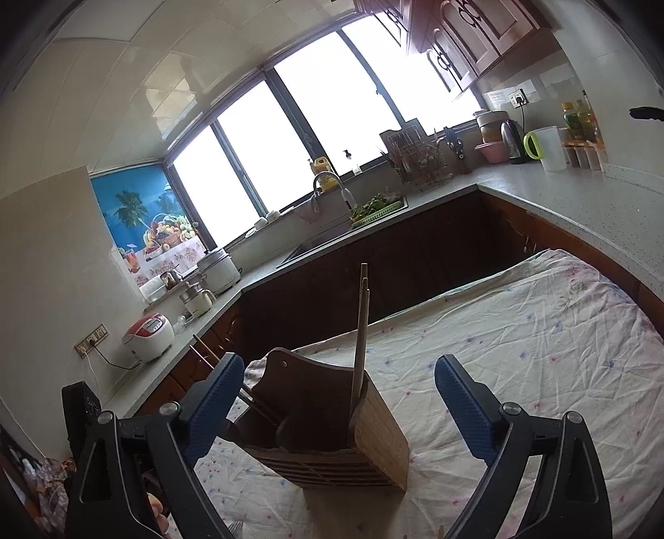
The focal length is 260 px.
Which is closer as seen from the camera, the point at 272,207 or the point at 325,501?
the point at 325,501

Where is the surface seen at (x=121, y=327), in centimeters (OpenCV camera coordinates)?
(-136.6, 27.1, 116.8)

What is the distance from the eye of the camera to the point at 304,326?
5.104 ft

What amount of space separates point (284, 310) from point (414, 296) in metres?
0.77

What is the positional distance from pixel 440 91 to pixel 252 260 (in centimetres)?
204.1

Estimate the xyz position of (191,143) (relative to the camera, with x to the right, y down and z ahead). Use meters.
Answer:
(-1.411, -1.362, 1.897)

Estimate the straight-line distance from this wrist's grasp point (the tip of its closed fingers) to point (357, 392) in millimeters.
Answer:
88

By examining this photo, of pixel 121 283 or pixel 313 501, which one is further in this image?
pixel 121 283

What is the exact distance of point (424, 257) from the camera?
47.43 inches

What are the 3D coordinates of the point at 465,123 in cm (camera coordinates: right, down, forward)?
(90.0, -112.9, 136.6)

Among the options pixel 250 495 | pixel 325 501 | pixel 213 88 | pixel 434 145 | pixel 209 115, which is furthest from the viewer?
pixel 209 115

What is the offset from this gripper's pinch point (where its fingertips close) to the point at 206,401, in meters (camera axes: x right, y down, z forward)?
(-0.048, 0.005, -0.054)

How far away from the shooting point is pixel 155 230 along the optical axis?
1.75 metres

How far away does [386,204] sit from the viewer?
1327mm

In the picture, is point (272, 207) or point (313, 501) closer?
point (313, 501)

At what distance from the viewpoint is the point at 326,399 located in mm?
231

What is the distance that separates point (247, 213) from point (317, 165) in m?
0.84

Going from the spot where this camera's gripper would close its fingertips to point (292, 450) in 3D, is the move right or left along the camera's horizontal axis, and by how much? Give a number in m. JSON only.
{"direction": "left", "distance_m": 0.041}

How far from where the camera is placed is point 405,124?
1.33 m

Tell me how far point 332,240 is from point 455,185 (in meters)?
0.71

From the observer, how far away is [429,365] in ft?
1.18

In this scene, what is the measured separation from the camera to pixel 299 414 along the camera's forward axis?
21.7 centimetres

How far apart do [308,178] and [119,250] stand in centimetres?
160.5

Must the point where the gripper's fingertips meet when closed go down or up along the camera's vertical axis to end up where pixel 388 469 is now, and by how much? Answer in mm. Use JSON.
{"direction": "down", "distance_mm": 135}

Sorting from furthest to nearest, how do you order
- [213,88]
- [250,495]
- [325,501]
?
[213,88] > [250,495] > [325,501]

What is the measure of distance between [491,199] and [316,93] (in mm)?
1538

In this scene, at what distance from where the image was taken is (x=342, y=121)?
5.350ft
